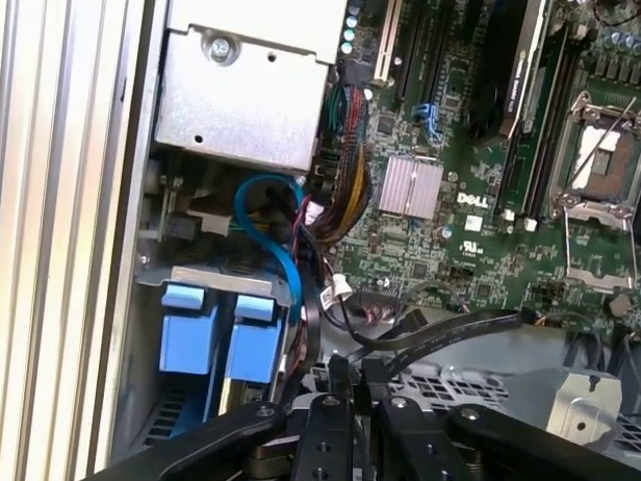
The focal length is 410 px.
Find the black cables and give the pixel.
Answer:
[445, 331]

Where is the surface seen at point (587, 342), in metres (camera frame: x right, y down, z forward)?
(0.240, 0.091, 0.364)

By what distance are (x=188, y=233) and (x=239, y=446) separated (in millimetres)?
113

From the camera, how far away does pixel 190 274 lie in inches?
7.11

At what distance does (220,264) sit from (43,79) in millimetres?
221

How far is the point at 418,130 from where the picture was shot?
31.5 centimetres

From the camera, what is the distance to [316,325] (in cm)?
22.3

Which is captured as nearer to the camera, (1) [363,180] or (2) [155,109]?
(2) [155,109]

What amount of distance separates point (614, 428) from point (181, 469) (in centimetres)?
30.3

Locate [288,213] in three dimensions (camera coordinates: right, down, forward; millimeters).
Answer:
(-18, -15, 241)

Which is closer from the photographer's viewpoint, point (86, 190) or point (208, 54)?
point (208, 54)

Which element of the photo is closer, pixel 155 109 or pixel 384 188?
pixel 155 109

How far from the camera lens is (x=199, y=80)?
0.16 metres

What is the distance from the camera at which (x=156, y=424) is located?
0.835 ft

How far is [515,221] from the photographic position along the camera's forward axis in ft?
1.04

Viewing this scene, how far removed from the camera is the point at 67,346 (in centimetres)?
32.8

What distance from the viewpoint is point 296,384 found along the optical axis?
25.3 cm

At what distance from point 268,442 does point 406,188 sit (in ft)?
0.78
